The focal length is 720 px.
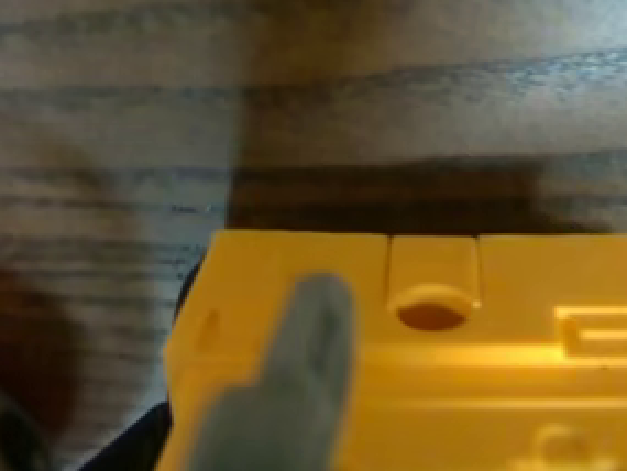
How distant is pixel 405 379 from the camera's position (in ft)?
0.25

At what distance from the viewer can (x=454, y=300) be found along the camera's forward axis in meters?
0.08

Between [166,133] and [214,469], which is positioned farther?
[166,133]

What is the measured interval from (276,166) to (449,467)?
5.1 centimetres

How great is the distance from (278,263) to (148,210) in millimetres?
30

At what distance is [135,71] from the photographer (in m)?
0.10

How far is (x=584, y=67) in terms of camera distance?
0.290 ft

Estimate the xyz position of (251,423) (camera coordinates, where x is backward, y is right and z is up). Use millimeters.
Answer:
(-69, -5, -17)

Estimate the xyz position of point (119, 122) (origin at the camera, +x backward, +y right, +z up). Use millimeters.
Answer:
(-103, -26, 16)

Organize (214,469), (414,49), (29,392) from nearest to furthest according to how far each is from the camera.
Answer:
(214,469) < (414,49) < (29,392)

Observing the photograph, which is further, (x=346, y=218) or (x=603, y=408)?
(x=346, y=218)

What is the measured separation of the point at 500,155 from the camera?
0.317ft

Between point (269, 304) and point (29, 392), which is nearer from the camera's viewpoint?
point (269, 304)

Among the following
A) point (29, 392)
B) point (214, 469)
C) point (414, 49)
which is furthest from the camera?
point (29, 392)

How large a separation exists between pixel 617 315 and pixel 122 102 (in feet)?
0.23

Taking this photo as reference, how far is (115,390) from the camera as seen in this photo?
0.421 feet

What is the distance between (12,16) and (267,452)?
0.07 meters

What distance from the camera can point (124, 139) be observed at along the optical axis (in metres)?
0.10

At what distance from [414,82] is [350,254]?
2.5 cm

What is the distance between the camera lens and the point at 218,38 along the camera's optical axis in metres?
0.10

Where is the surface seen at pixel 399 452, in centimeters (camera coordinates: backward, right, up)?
(-6.9, 0.8, -2.1)

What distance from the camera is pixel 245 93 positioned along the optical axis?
0.322 feet
